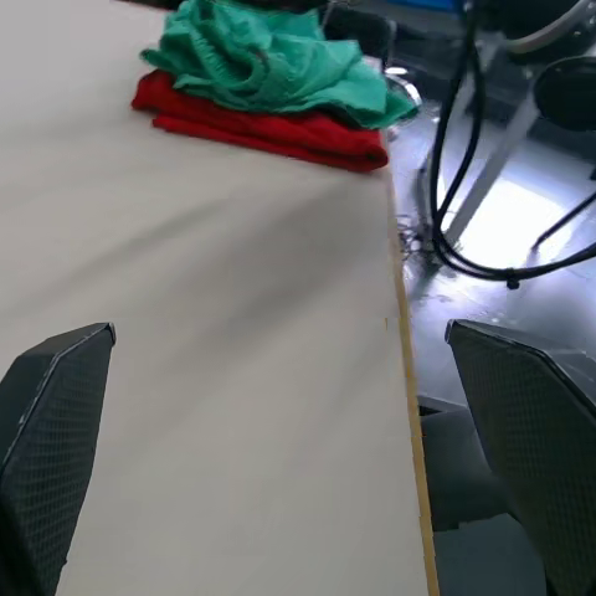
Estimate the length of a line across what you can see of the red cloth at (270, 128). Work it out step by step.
Real size ≈ 22.1 cm
Edges: (137, 93), (388, 159)
Apparent size = √((388 − 137)² + (159 − 93)²) = 260 px
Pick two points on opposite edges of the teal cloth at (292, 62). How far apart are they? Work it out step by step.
Real size ≈ 20.7 cm
Edges: (159, 44), (381, 74)
Apparent size = √((381 − 159)² + (74 − 44)²) = 224 px
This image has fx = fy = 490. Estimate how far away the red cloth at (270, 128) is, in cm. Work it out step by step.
Depth = focal length × real size / apparent size = 490 × 22.1 / 260 = 41.6 cm
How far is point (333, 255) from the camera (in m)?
0.317
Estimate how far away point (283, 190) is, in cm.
36.6
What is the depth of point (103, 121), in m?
0.402
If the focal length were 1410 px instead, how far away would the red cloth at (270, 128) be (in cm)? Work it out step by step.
Depth = focal length × real size / apparent size = 1410 × 22.1 / 260 = 119.9 cm
